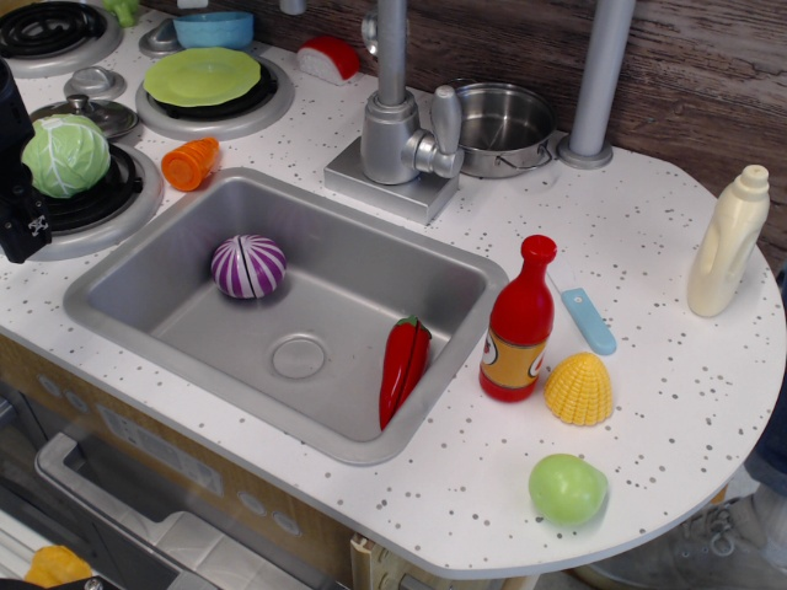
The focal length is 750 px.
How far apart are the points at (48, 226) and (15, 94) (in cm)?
7.8
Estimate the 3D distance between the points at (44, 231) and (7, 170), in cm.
5.0
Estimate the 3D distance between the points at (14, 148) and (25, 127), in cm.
1.4
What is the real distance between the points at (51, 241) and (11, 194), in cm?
6.2
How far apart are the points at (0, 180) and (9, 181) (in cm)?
0.5
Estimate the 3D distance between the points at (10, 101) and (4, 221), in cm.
6.4
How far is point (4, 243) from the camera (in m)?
0.426
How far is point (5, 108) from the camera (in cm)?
39.9
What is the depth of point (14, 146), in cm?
41.2
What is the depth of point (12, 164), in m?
0.405
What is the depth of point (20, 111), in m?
0.407
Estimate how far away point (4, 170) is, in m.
0.402
